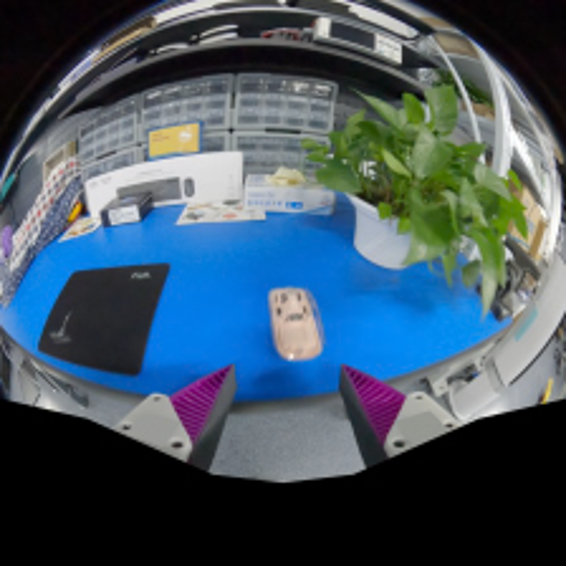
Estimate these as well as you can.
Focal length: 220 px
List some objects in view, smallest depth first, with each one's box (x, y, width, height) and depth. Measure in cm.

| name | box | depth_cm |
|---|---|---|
| beige computer mouse | [268, 288, 55, 73] | 25.6 |
| yellow box | [149, 121, 53, 41] | 43.3 |
| small black box | [101, 192, 51, 35] | 43.7 |
| white tissue box | [245, 174, 91, 41] | 49.3 |
| paper card | [177, 200, 88, 25] | 50.4 |
| white keyboard box | [86, 152, 157, 65] | 51.3 |

